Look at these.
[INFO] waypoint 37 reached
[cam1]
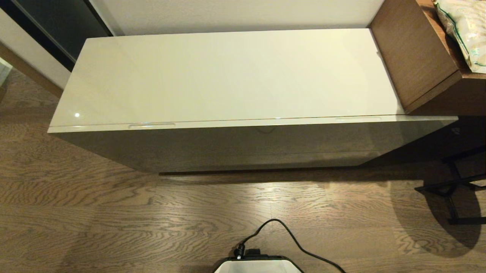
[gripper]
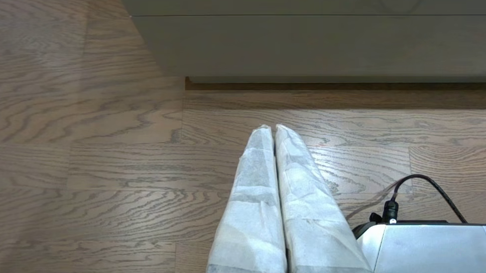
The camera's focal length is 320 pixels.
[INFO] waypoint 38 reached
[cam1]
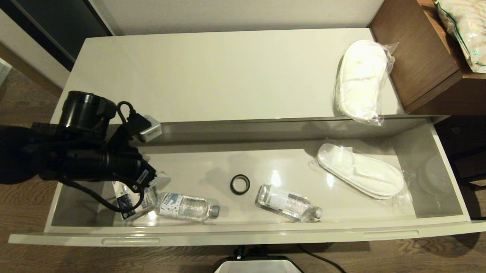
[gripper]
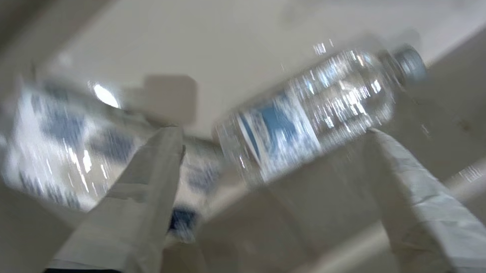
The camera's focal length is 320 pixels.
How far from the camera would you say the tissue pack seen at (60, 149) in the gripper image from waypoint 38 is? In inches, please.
~11.7 inches

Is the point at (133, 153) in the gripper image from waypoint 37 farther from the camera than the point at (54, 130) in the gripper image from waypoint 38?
Yes

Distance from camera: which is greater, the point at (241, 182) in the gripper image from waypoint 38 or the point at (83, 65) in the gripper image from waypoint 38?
The point at (241, 182) in the gripper image from waypoint 38

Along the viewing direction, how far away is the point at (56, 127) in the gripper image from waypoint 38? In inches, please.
~11.5 inches

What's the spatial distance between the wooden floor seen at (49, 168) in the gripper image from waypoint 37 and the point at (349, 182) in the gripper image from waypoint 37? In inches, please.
~31.4 inches

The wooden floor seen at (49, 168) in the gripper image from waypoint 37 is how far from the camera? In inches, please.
~33.6 inches

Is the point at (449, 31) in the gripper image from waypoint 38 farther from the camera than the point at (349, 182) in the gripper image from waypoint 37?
No

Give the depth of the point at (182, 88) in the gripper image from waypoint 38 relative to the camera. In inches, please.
~13.1 inches

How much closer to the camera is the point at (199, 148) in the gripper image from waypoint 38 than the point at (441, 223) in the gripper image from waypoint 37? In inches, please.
10.0 inches

